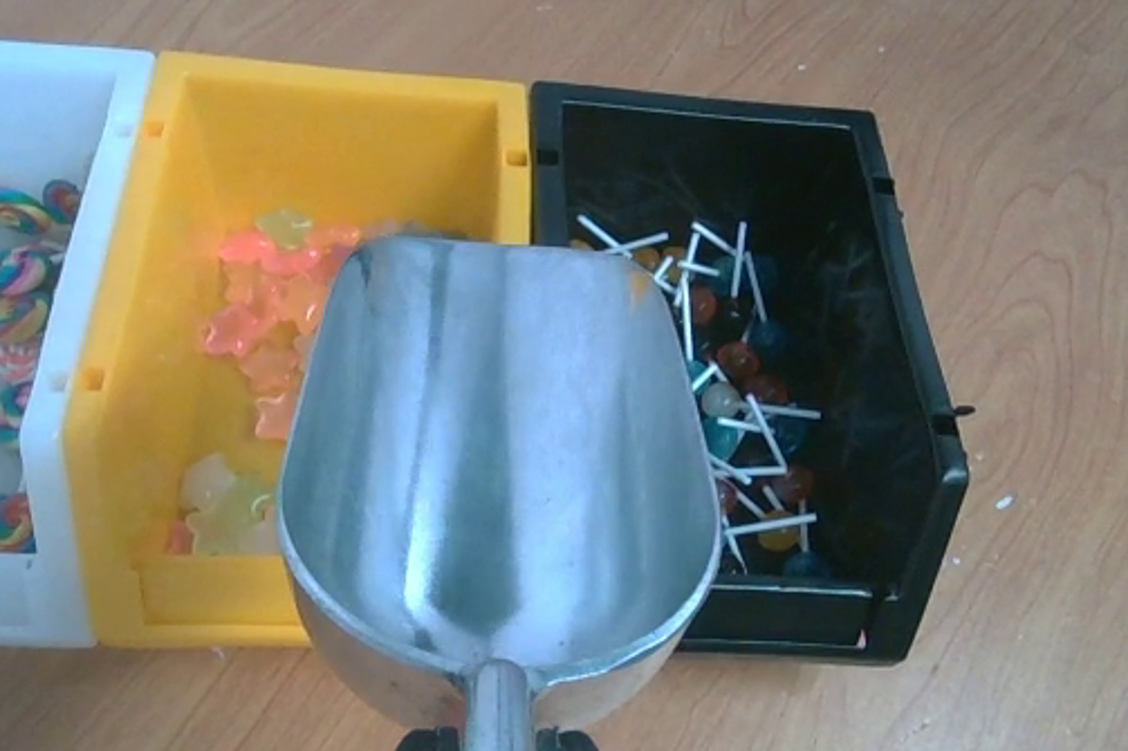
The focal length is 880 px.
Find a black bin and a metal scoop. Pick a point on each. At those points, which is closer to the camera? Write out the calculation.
Black bin: at (644, 162), depth ≈ 30.9 cm
Metal scoop: at (498, 543), depth ≈ 11.5 cm
Comparison: 11.5 < 30.9
Answer: metal scoop
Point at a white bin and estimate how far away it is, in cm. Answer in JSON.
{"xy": [21, 117], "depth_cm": 29.2}
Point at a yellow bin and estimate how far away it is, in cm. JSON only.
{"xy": [245, 140], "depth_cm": 29.1}
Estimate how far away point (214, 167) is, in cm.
29.9
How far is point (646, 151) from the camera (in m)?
0.30
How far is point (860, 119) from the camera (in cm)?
29.8
